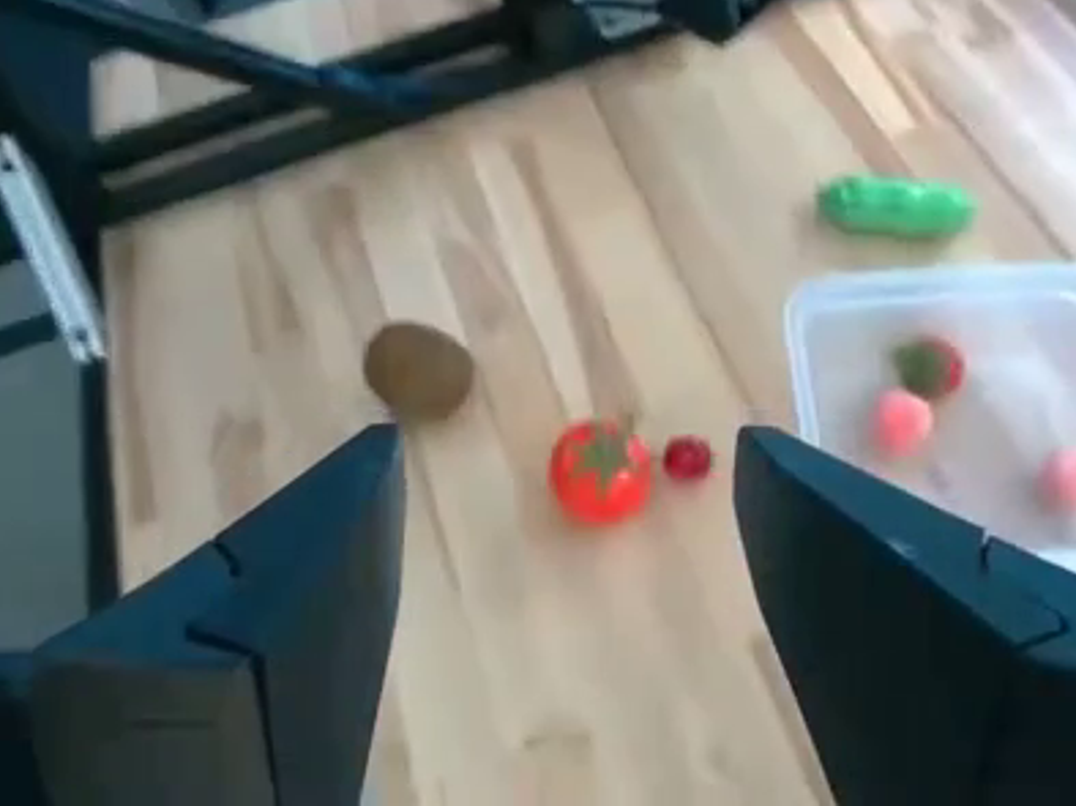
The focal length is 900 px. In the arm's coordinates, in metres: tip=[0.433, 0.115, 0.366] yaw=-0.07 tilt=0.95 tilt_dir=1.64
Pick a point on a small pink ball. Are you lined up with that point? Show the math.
Small pink ball: at (905, 411)
Spot straight below the gripper: (683, 774)
Error right in the picture ≈ 0.132 m
Error up in the picture ≈ 0.166 m
Picture right, in the arm's axes = (cos(yaw), sin(yaw)) = (cos(-0.07), sin(-0.07)) = (0.998, -0.070)
Picture up, in the arm's axes = (-sin(yaw), cos(yaw)) = (0.070, 0.998)
Move = error right × picture right + error up × picture up = 0.132 × (0.998, -0.070) + 0.166 × (0.070, 0.998) = (0.143, 0.156) m
Goal = tip + move = (0.433, 0.115) + (0.143, 0.156) = (0.576, 0.271) m
Distance to move = √(0.143² + 0.156²) = 0.212 m
Lined up (within 0.02 m)? 0.212 ≥ 0.02, so no
